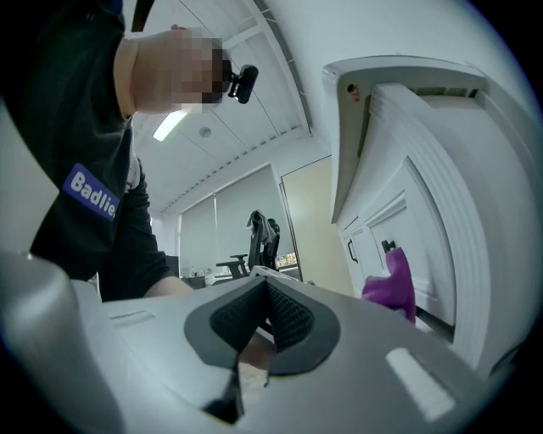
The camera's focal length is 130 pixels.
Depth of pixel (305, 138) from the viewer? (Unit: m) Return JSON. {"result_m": 2.37}
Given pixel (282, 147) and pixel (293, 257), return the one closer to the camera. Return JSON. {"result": "pixel (293, 257)"}
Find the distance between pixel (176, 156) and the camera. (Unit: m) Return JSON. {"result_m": 2.26}
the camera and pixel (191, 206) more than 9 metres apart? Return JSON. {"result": false}
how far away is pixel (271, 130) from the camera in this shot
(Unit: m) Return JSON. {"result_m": 2.36}
